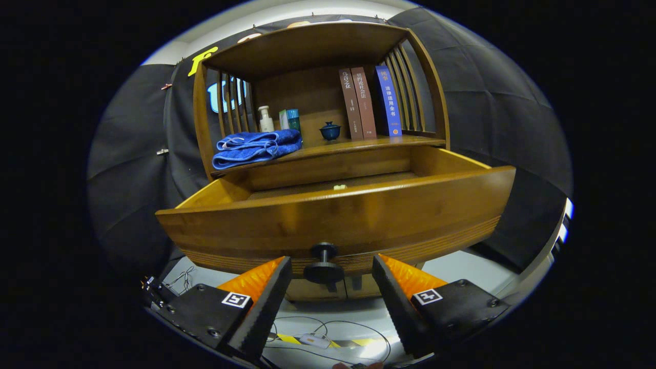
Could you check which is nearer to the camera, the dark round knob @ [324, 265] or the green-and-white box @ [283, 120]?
dark round knob
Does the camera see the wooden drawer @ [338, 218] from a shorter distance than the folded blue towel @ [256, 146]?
yes
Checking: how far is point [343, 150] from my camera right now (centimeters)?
30.6
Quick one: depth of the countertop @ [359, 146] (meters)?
0.306
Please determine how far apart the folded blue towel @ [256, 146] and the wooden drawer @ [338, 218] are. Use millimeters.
260
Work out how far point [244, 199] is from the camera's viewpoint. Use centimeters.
40.1
